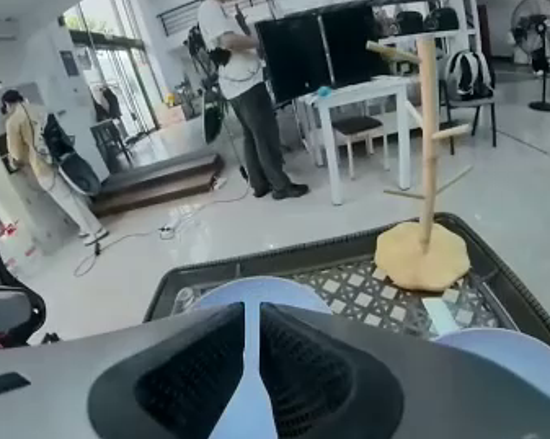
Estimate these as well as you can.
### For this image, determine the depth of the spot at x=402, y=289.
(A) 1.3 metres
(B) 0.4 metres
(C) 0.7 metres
B

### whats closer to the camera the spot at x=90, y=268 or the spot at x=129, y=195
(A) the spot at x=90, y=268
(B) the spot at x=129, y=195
A

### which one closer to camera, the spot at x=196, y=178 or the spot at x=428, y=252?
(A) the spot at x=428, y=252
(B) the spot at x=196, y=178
A

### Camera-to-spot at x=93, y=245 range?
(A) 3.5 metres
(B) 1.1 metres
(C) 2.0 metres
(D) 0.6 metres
C

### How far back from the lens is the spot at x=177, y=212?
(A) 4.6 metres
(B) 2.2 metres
B

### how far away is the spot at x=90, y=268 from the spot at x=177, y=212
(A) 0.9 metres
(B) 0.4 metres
A

